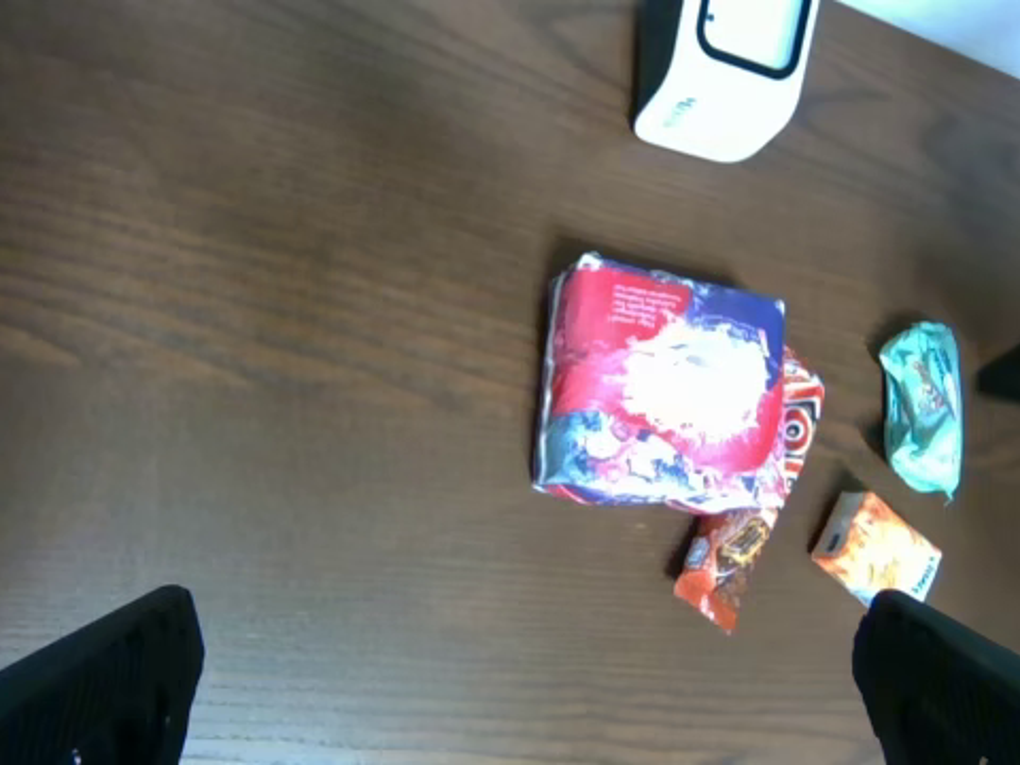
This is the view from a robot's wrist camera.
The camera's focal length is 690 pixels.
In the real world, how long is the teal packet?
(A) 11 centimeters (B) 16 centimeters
(A)
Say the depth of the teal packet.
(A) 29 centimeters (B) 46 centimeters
(B)
